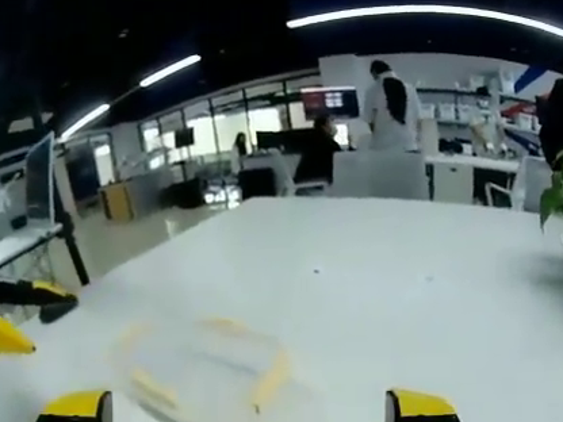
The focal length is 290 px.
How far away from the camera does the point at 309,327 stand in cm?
36.5

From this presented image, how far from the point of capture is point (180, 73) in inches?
207.20

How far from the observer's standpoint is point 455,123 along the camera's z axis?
14.114 feet

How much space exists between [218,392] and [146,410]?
86 mm

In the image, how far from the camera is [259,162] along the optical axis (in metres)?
4.070

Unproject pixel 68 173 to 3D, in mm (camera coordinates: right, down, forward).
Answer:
(-3967, -896, 4354)

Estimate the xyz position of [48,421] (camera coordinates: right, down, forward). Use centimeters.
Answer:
(-7.4, 6.5, 5.0)

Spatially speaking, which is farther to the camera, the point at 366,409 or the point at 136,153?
the point at 136,153

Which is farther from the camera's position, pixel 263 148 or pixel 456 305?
pixel 263 148

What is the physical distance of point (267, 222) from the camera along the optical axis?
0.886m

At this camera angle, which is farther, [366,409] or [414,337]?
[414,337]

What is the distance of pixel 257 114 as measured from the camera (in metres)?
5.418

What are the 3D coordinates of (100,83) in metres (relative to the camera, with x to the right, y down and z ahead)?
(-2.945, -2.367, 3.886)

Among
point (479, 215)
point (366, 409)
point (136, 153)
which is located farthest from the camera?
point (136, 153)

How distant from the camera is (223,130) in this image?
5.524 meters

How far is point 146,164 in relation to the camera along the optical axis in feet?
16.599

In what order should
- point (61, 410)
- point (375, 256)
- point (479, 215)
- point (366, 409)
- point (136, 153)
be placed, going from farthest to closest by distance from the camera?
1. point (136, 153)
2. point (479, 215)
3. point (375, 256)
4. point (366, 409)
5. point (61, 410)

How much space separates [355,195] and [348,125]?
2233 millimetres

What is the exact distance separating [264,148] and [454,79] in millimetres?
3796

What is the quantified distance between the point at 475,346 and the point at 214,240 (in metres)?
0.673

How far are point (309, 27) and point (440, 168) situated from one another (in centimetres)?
343.1

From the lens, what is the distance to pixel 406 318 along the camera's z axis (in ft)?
1.167

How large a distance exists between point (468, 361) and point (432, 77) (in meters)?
5.586
